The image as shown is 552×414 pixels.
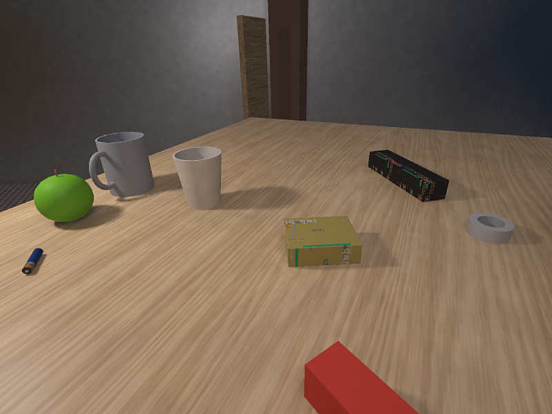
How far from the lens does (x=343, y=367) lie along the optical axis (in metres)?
0.22

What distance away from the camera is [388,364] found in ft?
0.85

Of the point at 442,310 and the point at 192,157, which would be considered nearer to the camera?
the point at 442,310

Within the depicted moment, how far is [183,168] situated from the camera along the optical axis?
1.579 ft

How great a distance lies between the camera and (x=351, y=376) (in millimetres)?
212

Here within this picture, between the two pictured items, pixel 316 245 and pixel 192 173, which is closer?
pixel 316 245

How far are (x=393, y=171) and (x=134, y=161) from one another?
1.561ft

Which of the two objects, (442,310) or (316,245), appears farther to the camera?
(316,245)

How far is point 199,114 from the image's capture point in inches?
107.30

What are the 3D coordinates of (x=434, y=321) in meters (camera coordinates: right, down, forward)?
(0.151, 0.109, 0.298)

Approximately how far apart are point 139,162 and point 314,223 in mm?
349

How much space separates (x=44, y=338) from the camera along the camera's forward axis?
0.960 feet

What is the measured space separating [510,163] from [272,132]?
2.047ft

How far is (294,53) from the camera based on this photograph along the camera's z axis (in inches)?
92.56

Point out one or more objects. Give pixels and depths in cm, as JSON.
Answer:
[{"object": "mug", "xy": [123, 164], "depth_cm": 55.0}, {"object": "box", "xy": [321, 241], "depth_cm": 37.6}, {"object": "cup", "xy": [200, 176], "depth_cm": 48.6}, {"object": "battery", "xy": [32, 261], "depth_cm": 38.7}]

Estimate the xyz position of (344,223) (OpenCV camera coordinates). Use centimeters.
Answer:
(9.1, 2.1, 41.5)

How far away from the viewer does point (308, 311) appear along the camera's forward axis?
314mm

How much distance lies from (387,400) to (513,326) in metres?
0.18
